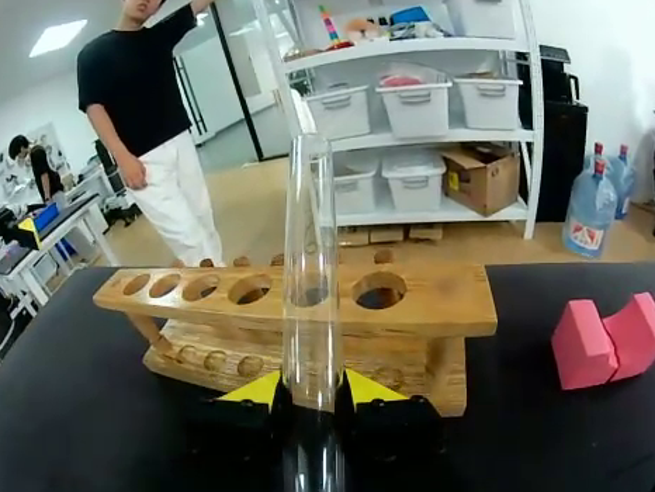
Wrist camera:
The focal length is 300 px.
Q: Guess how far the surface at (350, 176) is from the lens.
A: 1.42 m.
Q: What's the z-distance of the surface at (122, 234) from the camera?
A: 2.88 m.
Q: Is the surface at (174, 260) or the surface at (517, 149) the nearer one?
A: The surface at (517, 149).
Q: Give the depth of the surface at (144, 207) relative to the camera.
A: 1.03 m.
